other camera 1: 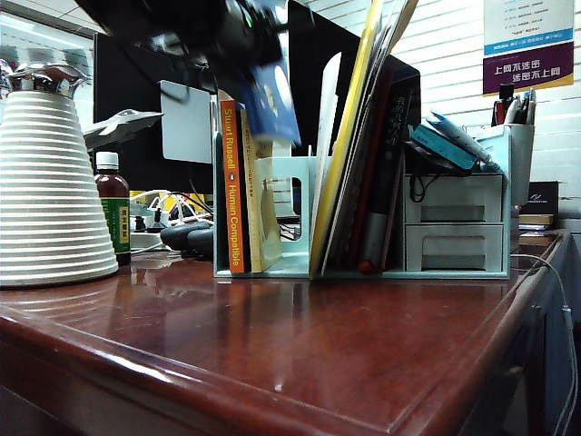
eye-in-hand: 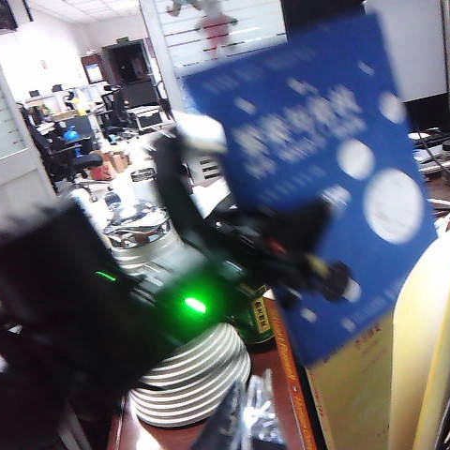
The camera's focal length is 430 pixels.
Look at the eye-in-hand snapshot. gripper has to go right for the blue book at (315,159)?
Yep.
